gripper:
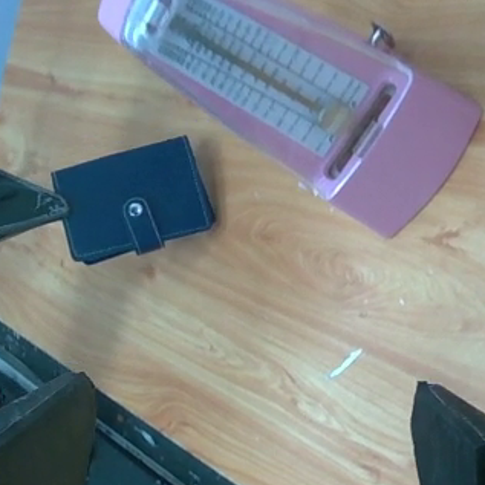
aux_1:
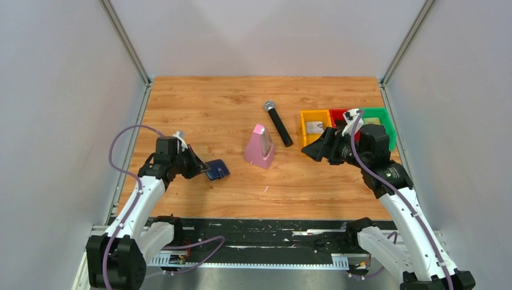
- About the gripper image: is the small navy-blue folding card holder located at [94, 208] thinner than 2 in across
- No
